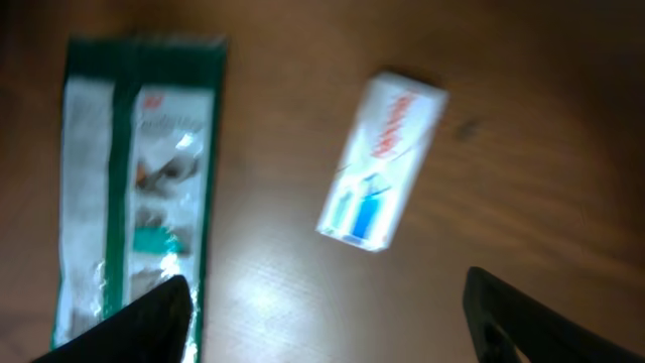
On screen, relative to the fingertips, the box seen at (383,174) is higher.
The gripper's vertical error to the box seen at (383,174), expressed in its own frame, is 25mm down.
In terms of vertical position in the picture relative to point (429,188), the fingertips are further down.
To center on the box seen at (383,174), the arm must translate right.
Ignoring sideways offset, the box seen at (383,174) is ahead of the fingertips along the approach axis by 149mm.
